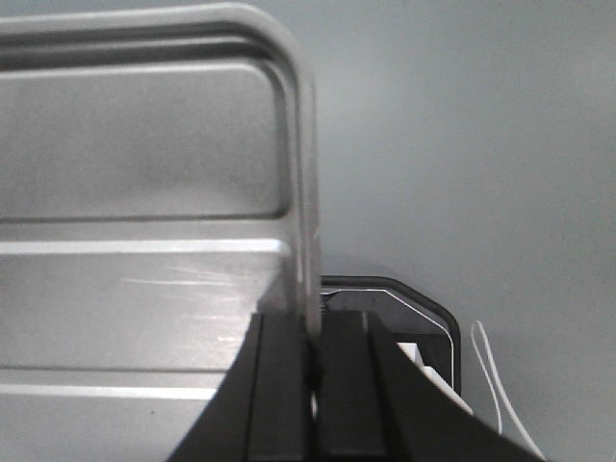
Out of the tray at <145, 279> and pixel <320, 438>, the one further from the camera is the tray at <145, 279>.
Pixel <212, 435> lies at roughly 0.07 meters from the camera.
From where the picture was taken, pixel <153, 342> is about 0.15 meters away.
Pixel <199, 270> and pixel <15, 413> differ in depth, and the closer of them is pixel <199, 270>.
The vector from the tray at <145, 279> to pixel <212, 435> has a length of 0.08 meters.
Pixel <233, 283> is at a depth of 0.14 meters.
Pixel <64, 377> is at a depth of 0.16 meters.
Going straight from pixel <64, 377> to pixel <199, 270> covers 0.06 meters.
